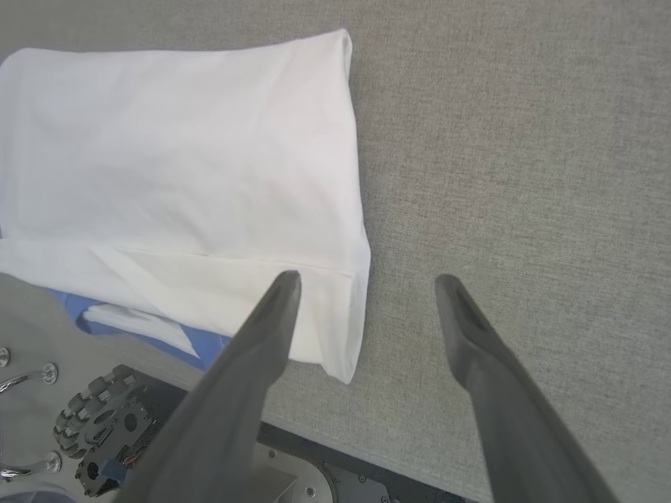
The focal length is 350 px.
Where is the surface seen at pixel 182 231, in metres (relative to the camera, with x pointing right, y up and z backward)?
(-0.084, 0.011, -0.196)

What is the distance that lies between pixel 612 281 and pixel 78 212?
30.3 cm

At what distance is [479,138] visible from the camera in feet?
0.544

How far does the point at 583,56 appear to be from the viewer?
0.499ft

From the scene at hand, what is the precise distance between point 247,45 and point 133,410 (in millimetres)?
531

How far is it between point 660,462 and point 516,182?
0.434 feet

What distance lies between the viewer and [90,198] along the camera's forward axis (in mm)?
222

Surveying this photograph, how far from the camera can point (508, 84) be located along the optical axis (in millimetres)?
163

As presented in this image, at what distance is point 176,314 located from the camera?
0.194m

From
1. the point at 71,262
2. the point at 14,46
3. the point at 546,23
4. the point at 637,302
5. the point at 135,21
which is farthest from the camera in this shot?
the point at 14,46

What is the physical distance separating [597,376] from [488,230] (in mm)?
79

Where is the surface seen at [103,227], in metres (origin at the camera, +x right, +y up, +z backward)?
(-0.145, 0.015, -0.222)

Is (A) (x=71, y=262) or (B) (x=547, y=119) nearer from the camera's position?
(B) (x=547, y=119)

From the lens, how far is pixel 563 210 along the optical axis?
0.499ft

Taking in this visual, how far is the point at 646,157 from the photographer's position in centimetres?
14.1

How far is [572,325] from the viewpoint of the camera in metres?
0.146

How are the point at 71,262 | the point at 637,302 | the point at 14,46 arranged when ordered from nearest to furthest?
the point at 637,302 < the point at 71,262 < the point at 14,46

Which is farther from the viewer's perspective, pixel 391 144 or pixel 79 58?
pixel 79 58

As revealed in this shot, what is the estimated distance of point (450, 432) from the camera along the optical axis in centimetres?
16.2

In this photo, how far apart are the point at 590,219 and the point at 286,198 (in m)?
0.141

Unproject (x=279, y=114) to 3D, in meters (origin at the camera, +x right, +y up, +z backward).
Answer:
(-0.027, 0.067, -0.169)

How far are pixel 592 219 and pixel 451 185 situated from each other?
2.54 inches
